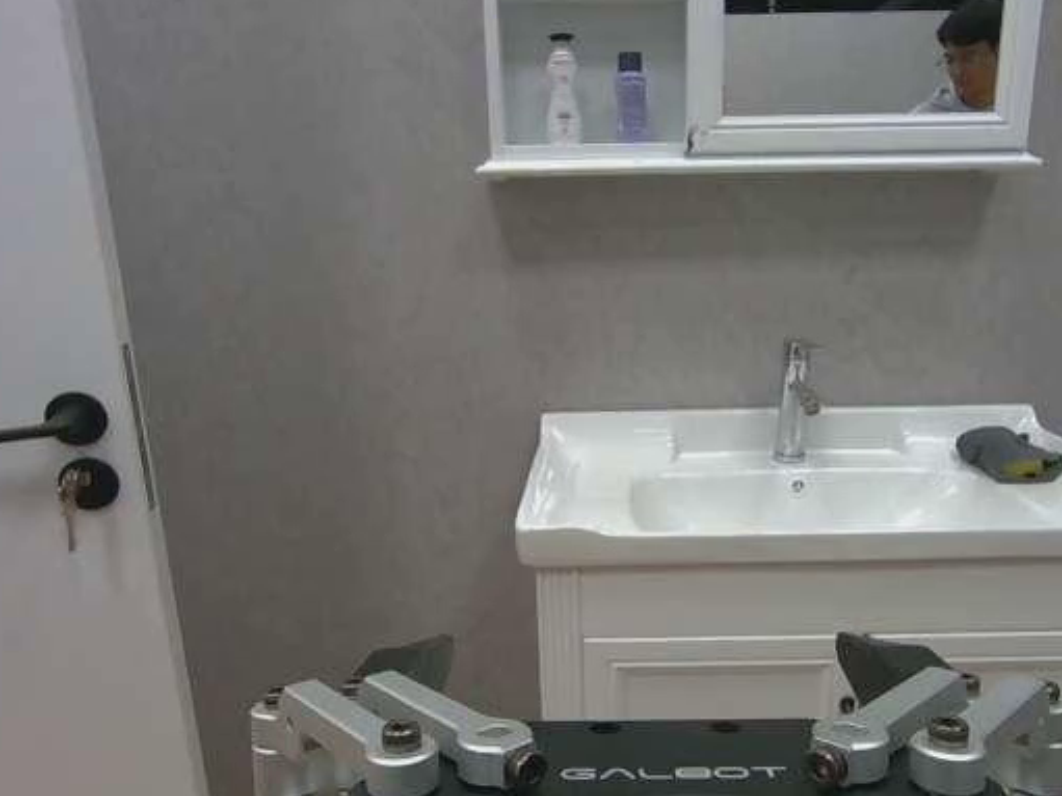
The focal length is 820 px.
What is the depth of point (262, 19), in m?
1.203
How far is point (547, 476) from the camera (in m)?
1.138
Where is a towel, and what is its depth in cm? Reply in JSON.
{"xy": [1006, 454], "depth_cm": 118.3}
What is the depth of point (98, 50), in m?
1.176
